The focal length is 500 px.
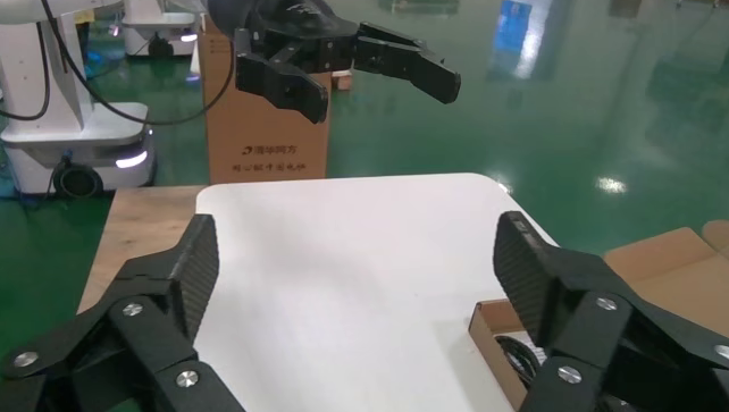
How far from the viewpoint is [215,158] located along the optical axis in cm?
153.4

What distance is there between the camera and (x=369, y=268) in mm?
697

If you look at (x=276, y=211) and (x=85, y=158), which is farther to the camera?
(x=85, y=158)

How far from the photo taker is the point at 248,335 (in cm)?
58.9

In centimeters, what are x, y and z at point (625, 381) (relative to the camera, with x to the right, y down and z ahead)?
(5.4, 3.7, 10.7)

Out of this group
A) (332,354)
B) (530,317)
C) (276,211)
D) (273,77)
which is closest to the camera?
(530,317)

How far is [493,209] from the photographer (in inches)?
32.37

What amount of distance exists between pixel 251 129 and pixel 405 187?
796 mm

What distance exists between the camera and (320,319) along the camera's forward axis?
61.7 centimetres

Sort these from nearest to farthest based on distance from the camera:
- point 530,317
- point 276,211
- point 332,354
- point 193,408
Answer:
1. point 193,408
2. point 530,317
3. point 332,354
4. point 276,211

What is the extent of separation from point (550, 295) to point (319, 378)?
1.529 feet

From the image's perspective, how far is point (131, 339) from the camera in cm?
9.1

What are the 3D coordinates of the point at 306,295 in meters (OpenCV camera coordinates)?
(-0.078, 0.118, 0.648)

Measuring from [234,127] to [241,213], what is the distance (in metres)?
0.770

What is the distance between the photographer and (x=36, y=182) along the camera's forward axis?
5.725 ft

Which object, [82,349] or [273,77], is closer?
[82,349]

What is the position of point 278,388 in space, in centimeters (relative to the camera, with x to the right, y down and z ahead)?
(-9.4, 19.9, 53.2)

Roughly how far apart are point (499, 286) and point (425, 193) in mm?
236

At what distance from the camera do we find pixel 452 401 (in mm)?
529

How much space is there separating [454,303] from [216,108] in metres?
1.056

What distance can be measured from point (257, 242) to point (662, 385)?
2.209ft

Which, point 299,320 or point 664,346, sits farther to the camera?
point 299,320

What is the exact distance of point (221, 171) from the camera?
61.71 inches
